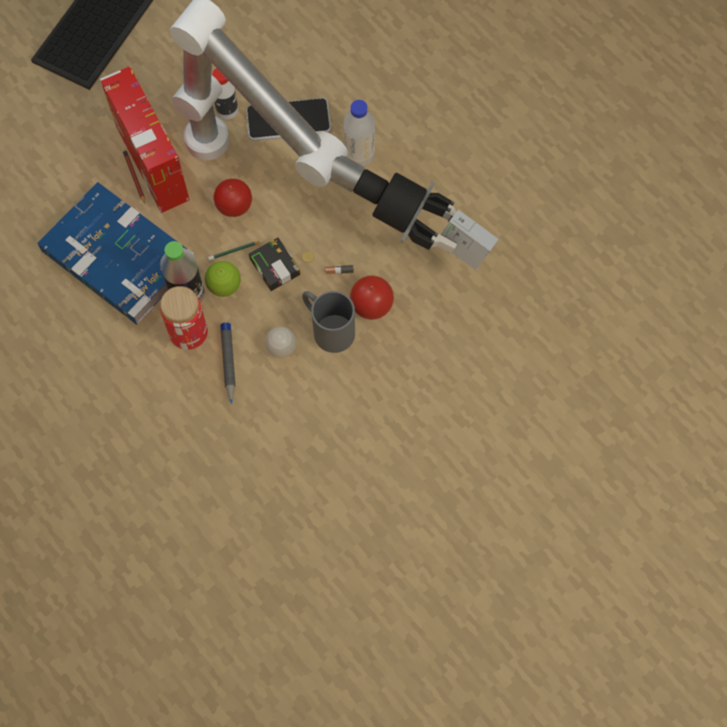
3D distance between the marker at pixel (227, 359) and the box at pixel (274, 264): 19 cm
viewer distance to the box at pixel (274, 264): 237 cm
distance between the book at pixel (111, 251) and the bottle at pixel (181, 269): 20 cm
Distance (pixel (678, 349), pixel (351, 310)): 58 cm
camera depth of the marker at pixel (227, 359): 232 cm
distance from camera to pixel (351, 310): 229 cm
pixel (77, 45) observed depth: 255 cm
